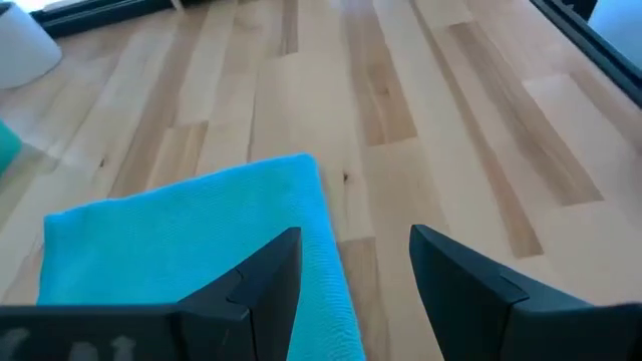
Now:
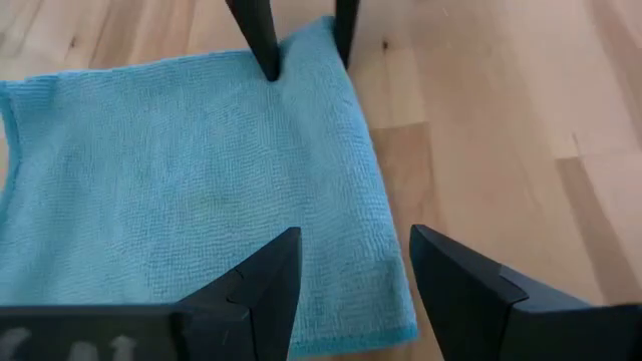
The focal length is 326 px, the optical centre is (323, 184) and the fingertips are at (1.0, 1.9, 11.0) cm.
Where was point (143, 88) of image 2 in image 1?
[158, 207]
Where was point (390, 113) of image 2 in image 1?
[348, 229]
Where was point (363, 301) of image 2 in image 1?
out of view
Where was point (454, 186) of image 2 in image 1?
[394, 286]
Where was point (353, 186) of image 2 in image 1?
[323, 280]
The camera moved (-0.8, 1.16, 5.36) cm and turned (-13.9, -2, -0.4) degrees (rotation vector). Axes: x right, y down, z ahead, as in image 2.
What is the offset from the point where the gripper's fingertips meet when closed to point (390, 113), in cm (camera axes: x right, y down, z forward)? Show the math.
Match in image 1: (348, 229)
Lens distortion: small
Without the rotation = (348, 229) rotated by (13.9, 2, 0.4) degrees = (359, 150)
Shift in y = 150 - 113 = 37 px
Pixels from centre = 150 - 184 = -34 px
Depth = (focal length * move down - pixels from centre * move ahead) / shift = (326 * 1.16 - (-34) * 5.36) / 37 = (378.16 - (-182.24)) / 37 = 560.4 / 37 = 15.1 cm
Right of the camera = (x - centre x) * depth / focal length = (390 - 323) * 15.1 / 326 = 3.1 cm
Down from the camera = (y - centre y) * depth / focal length = (113 - 184) * 15.1 / 326 = -3.3 cm
From the fingertips = (right, down, depth) - fingertips = (3.1, -3.3, 15.1) - (1.0, 1.9, 11.0) = (2.1, -5.2, 4.1) cm
If I closed now, would that point be between the fingertips? no
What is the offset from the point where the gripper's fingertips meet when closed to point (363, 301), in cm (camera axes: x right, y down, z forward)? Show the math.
Match in image 1: out of view, so can't triangulate
Estimated depth ≈ 10.9 cm
Right of the camera = (x - centre x) * depth / focal length = (363 - 323) * 10.9 / 326 = 1.3 cm
Down from the camera = (y - centre y) * depth / focal length = (301 - 184) * 10.9 / 326 = 3.9 cm
From the fingertips = (right, down, depth) - fingertips = (1.3, 3.9, 10.9) - (1.0, 1.9, 11.0) = (0.3, 2.0, -0.1) cm
If I closed now, would that point be between the fingertips? no
